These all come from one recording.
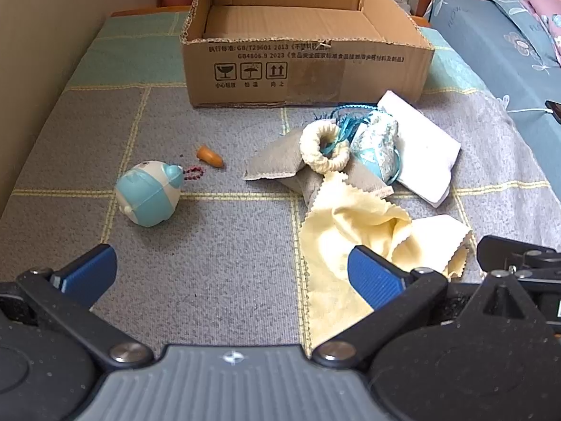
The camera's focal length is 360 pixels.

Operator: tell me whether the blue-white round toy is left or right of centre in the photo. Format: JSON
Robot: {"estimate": "left"}
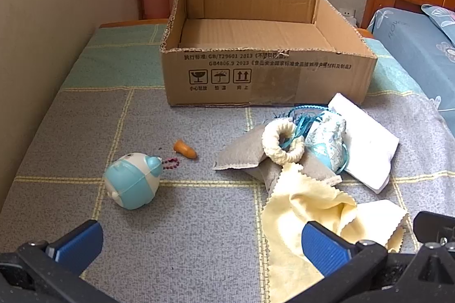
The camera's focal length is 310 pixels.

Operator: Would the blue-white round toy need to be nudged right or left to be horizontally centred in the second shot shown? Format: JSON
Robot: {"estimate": "right"}
